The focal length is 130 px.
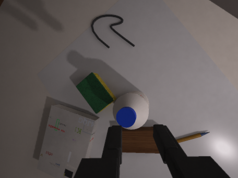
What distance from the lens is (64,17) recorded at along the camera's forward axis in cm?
39.6

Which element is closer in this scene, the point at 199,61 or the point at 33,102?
the point at 199,61

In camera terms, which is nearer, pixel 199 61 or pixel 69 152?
pixel 199 61

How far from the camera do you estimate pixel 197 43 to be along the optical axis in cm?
32.0

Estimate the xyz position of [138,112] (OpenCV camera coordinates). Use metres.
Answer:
(0.032, 0.039, 0.222)

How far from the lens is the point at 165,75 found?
339mm

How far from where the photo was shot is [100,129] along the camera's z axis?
1.254 ft

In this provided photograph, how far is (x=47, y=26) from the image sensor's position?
41.0 cm

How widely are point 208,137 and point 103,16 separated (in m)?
0.410

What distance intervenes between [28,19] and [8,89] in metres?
0.238

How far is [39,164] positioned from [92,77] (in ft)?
0.981

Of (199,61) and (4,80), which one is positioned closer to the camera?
(199,61)

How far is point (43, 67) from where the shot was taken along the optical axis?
41.9cm

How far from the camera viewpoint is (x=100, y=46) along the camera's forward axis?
0.374 meters

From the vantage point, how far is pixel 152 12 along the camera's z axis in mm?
341

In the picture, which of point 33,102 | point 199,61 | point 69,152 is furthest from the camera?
point 33,102

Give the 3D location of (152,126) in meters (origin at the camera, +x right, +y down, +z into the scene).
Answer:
(0.087, 0.098, 0.350)

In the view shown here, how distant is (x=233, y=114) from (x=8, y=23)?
27.42 inches

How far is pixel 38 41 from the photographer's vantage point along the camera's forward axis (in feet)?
1.375

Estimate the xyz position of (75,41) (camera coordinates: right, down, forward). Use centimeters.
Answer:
(-12.6, -13.7, 39.1)

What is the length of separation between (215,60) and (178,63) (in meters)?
0.082

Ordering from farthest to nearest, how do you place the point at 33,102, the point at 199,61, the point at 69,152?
the point at 33,102 → the point at 69,152 → the point at 199,61

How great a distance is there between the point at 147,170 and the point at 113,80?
0.259 metres
